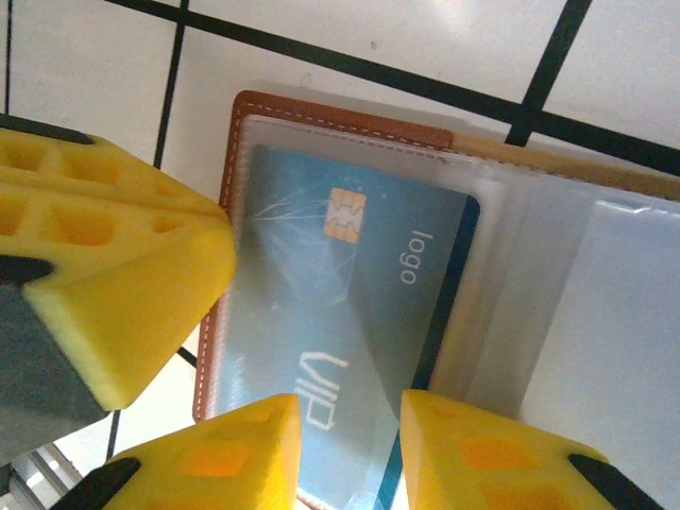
How far apart, point to point, are the blue credit card at pixel 351,309 and point 49,156 (cm)? Leave out the unit.
7.0

Distance to point 254,220 exceeds distance to point 541,210 by how much (cm)? Leave out the unit.
3.5

Which is closest to the camera between point 140,411 and the blue credit card at pixel 351,309?
blue credit card at pixel 351,309

How far does the camera sit from point 410,355 (cm)? Leave out the unit.
9.0

